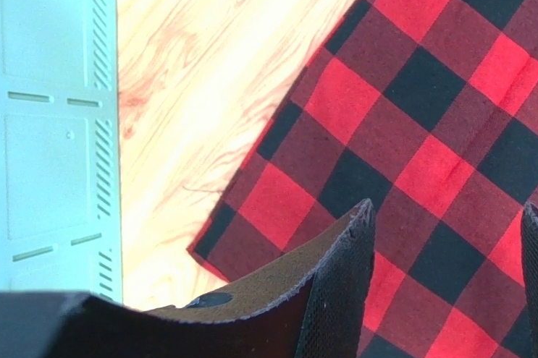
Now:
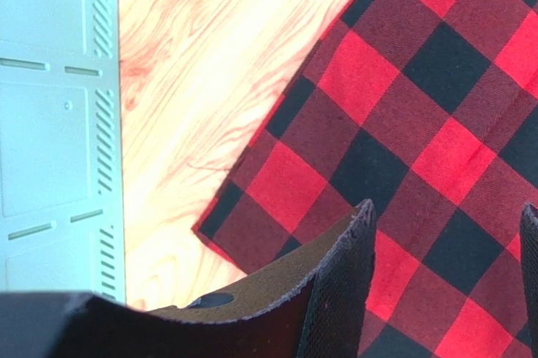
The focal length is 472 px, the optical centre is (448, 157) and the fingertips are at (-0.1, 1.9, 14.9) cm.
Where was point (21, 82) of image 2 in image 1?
[27, 114]
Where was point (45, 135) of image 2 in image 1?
[48, 163]
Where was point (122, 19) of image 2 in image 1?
[121, 54]
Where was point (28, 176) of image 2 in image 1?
[32, 201]
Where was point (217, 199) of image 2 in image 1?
[211, 220]
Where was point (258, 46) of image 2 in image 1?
[248, 75]
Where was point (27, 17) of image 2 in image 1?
[34, 54]
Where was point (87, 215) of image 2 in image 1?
[87, 239]
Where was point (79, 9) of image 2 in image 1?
[80, 46]
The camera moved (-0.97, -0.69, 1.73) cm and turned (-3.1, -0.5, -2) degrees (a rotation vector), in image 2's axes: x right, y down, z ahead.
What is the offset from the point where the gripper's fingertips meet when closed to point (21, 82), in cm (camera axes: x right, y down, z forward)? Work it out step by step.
Match in image 1: (27, 114)
Lens distortion: too large to triangulate
Depth ~ 21.8 cm
Right of the camera ~ -20.0 cm
Down from the camera ~ -3.5 cm
From the fingertips = (right, down, depth) - fingertips = (-20.0, -3.5, 21.8) - (-0.1, 1.9, 14.9) = (-19.9, -5.4, 6.9) cm
Would the fingertips close on that exact spot? no
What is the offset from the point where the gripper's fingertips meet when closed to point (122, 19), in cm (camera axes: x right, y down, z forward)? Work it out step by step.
Match in image 1: (121, 54)
Lens distortion: small
Corrected for the turn = (121, 54) rotated by (3.1, 0.5, 2) degrees = (127, 16)
Disparity in x = 127 - 122 = 5 px, too small to triangulate
Depth ~ 28.1 cm
Right of the camera ~ -19.7 cm
Down from the camera ~ -8.3 cm
From the fingertips = (right, down, depth) - fingertips = (-19.7, -8.3, 28.1) - (-0.1, 1.9, 14.9) = (-19.6, -10.2, 13.2) cm
Would the fingertips close on that exact spot? no
